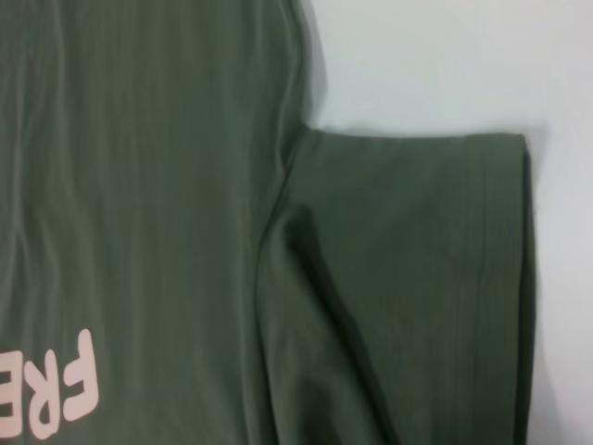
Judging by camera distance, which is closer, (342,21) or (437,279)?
(437,279)

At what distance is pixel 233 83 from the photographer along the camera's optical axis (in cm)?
28.4

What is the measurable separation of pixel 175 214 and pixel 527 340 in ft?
0.600

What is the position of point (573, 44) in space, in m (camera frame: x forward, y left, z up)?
(0.194, -0.093, 0.062)

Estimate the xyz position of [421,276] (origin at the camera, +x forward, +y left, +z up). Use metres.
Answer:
(0.209, -0.044, -0.019)

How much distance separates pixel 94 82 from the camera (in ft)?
1.187

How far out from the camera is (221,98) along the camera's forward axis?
287 mm

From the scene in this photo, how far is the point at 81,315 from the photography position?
0.331 meters

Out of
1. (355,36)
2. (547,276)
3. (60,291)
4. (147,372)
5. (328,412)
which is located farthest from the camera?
(60,291)

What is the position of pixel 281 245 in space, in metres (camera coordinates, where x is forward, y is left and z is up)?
(0.239, 0.009, -0.009)

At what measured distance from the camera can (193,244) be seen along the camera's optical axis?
0.284 m

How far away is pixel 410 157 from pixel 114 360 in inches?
7.69

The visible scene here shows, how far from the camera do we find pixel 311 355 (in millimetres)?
223

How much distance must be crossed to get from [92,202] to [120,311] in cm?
7.5

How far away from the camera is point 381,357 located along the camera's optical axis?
8.39 inches

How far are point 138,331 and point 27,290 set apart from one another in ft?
0.387

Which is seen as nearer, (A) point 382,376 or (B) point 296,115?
(A) point 382,376

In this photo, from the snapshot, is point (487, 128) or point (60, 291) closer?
point (487, 128)

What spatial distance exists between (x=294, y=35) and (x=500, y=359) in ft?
0.550

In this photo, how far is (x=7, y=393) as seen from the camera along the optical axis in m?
0.364

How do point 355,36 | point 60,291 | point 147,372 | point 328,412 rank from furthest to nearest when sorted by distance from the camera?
point 60,291, point 147,372, point 355,36, point 328,412

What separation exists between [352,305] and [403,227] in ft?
0.122

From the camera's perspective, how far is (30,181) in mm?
390
